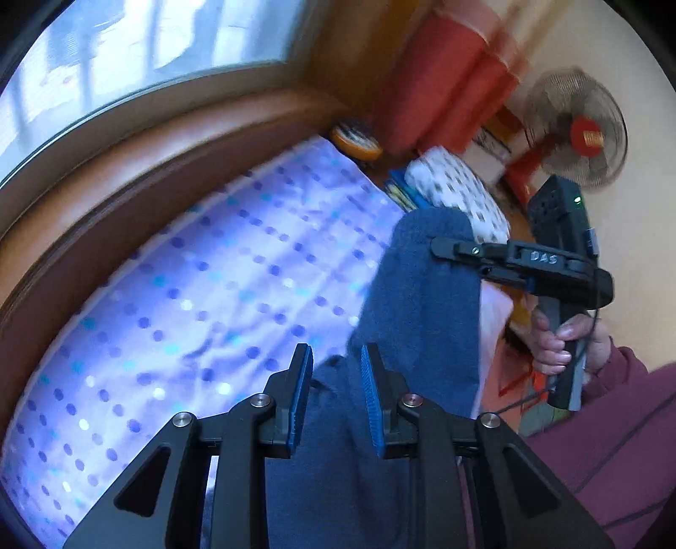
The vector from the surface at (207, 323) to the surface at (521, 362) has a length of 194.3 centimetres.
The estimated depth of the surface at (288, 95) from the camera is 31.1 centimetres.
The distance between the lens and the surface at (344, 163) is 38.0 centimetres.
